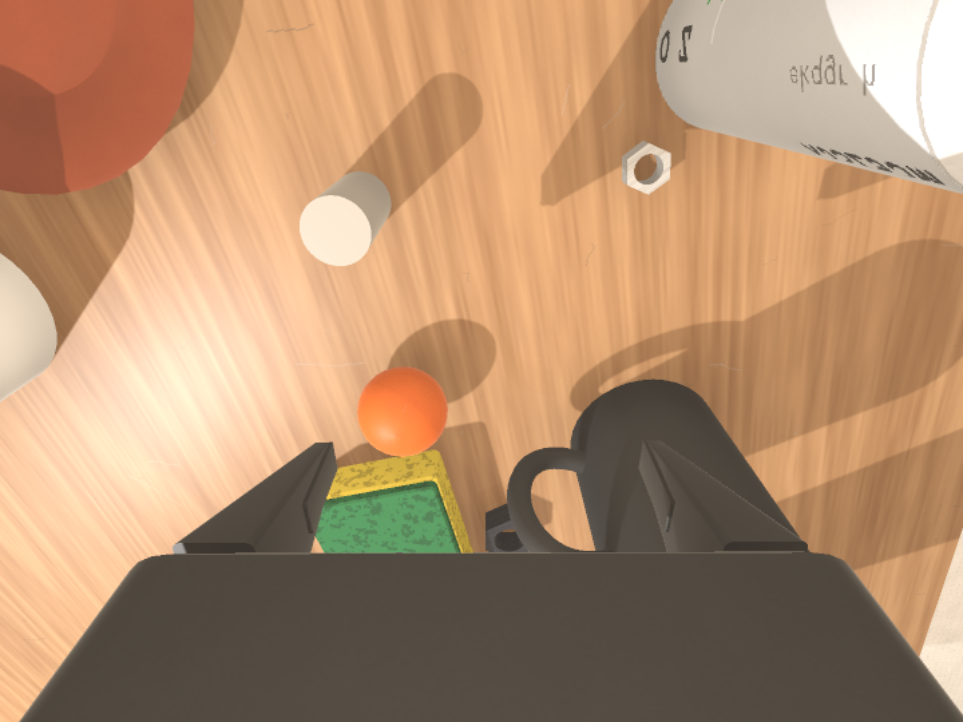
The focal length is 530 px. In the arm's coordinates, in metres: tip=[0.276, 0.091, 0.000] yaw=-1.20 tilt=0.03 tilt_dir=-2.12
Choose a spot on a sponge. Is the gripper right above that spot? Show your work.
Sponge: pixel (392, 508)
Where the gripper would land: (483, 329)
Offset right in the image ≈ -0.044 m
Offset up in the image ≈ -0.080 m
Image right, in the arm's axes = (cos(yaw), sin(yaw)) = (cos(-1.20), sin(-1.20)) = (0.362, -0.932)
Image up, in the arm's axes = (-sin(yaw), cos(yaw)) = (0.932, 0.362)
Move = offset right × image right + offset up × image up = -0.044 × (0.362, -0.932) + (-0.080) × (0.932, 0.362) = (-0.090, 0.012) m
Goal = tip + move = (0.276, 0.091) + (-0.090, 0.012) = (0.186, 0.103) m
Distance to move = √((-0.090)² + 0.012²) = 0.091 m
Lined up (within 0.02 m)? 0.091 ≥ 0.02, so no
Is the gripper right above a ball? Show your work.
Ball: pixel (401, 411)
Where the gripper would land: (483, 329)
Offset right in the image ≈ -0.034 m
Offset up in the image ≈ -0.019 m
Image right, in the arm's axes = (cos(yaw), sin(yaw)) = (cos(-1.20), sin(-1.20)) = (0.362, -0.932)
Image up, in the arm's axes = (-sin(yaw), cos(yaw)) = (0.932, 0.362)
Move = offset right × image right + offset up × image up = -0.034 × (0.362, -0.932) + (-0.019) × (0.932, 0.362) = (-0.030, 0.025) m
Goal = tip + move = (0.276, 0.091) + (-0.030, 0.025) = (0.246, 0.116) m
Distance to move = √((-0.030)² + 0.025²) = 0.039 m
Lined up (within 0.02 m)? 0.039 ≥ 0.02, so no
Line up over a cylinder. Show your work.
Cylinder: pixel (345, 218)
Where the gripper would land: (483, 329)
Offset right in the image ≈ -0.044 m
Offset up in the image ≈ 0.061 m
Image right, in the arm's axes = (cos(yaw), sin(yaw)) = (cos(-1.20), sin(-1.20)) = (0.362, -0.932)
Image up, in the arm's axes = (-sin(yaw), cos(yaw)) = (0.932, 0.362)
Move = offset right × image right + offset up × image up = -0.044 × (0.362, -0.932) + 0.061 × (0.932, 0.362) = (0.041, 0.063) m
Goal = tip + move = (0.276, 0.091) + (0.041, 0.063) = (0.317, 0.154) m
Distance to move = √(0.041² + 0.063²) = 0.075 m
Lined up before the move (within 0.02 m)? 0.075 ≥ 0.02, so no
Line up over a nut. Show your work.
Nut: pixel (658, 174)
Where the gripper would land: (483, 329)
Offset right in the image ≈ 0.067 m
Offset up in the image ≈ 0.067 m
Image right, in the arm's axes = (cos(yaw), sin(yaw)) = (cos(-1.20), sin(-1.20)) = (0.362, -0.932)
Image up, in the arm's axes = (-sin(yaw), cos(yaw)) = (0.932, 0.362)
Move = offset right × image right + offset up × image up = 0.067 × (0.362, -0.932) + 0.067 × (0.932, 0.362) = (0.087, -0.038) m
Goal = tip + move = (0.276, 0.091) + (0.087, -0.038) = (0.363, 0.053) m
Distance to move = √(0.087² + (-0.038)²) = 0.095 m
Lined up before the move (within 0.02 m)? 0.095 ≥ 0.02, so no
